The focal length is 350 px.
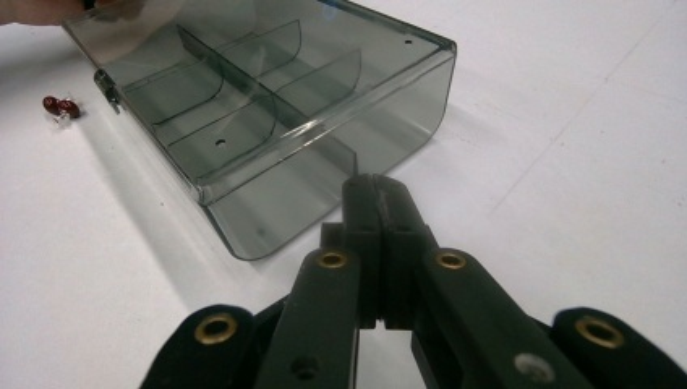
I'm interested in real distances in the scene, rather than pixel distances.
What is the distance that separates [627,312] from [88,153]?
0.258 metres

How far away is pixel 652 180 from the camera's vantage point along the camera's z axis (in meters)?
0.158

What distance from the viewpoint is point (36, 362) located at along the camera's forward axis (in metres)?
0.123

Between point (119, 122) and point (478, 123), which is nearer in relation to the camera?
point (478, 123)

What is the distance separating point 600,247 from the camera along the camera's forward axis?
5.40 inches

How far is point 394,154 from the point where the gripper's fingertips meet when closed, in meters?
0.061

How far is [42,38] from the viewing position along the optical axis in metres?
0.293

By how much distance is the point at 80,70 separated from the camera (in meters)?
0.255

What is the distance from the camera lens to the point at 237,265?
14.2cm

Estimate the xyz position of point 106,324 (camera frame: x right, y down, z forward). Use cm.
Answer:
(-8.8, 4.8, 12.9)

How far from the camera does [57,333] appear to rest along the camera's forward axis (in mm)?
129

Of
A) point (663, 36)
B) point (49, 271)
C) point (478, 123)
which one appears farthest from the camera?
point (663, 36)

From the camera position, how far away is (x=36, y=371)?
121 millimetres

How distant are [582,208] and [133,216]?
7.85 inches

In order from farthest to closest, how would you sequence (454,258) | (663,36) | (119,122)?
1. (663,36)
2. (119,122)
3. (454,258)

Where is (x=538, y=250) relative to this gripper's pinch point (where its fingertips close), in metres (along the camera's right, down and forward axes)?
(0.068, 0.016, 0.026)

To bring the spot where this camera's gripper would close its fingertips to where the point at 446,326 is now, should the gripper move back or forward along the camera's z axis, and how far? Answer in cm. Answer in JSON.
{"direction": "back", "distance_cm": 5.4}

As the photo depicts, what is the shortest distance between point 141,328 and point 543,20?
0.318 m

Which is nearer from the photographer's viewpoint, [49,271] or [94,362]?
[94,362]

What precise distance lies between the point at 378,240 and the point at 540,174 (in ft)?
0.403

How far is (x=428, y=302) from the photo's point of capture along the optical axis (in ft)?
0.215

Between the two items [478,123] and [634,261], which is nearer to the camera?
[634,261]

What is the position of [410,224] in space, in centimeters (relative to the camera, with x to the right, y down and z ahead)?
(1.5, 0.7, 7.8)

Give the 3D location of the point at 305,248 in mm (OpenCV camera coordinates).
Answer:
(-15, 21, 138)

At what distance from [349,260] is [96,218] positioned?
14.9 centimetres

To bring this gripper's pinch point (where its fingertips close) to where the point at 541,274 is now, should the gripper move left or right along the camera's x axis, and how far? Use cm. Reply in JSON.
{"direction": "right", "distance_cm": 6.6}

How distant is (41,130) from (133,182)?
0.090 metres
